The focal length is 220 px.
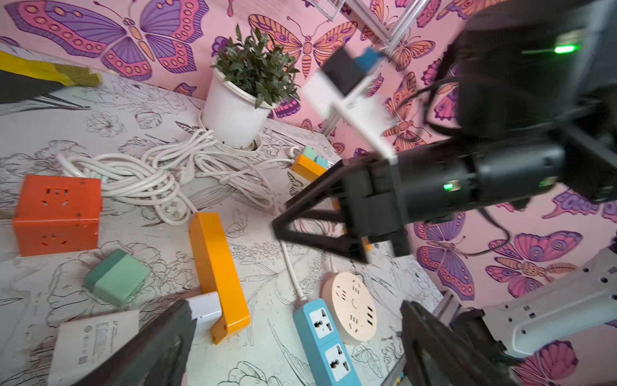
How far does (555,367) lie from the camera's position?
56.4cm

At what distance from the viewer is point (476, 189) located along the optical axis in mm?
152

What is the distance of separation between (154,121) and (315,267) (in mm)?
429

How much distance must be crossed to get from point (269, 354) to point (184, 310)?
0.825 feet

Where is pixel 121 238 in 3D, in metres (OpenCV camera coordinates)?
(-0.242, 0.055, 0.271)

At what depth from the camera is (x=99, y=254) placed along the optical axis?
0.245 meters

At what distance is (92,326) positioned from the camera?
0.195 meters

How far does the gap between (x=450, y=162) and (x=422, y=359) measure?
0.120m

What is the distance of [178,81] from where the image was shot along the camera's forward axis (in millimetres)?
556

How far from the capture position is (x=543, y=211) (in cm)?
56.8

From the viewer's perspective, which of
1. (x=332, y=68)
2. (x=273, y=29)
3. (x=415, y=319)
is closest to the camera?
(x=415, y=319)

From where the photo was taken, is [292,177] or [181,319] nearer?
[181,319]

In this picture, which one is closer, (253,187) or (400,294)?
(253,187)

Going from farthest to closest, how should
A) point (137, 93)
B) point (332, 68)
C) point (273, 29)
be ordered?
point (273, 29) > point (137, 93) > point (332, 68)

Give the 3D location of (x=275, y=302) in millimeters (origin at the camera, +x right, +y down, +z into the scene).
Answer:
(-53, 161, 343)

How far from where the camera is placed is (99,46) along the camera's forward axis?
0.420 metres

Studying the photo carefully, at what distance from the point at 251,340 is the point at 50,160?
1.164 feet

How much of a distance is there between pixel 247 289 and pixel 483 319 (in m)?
0.407

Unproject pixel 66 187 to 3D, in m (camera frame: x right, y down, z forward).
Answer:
(-0.257, -0.005, 0.219)

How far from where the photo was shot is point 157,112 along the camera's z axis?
44.9 cm

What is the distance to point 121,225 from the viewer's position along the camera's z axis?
0.281 meters
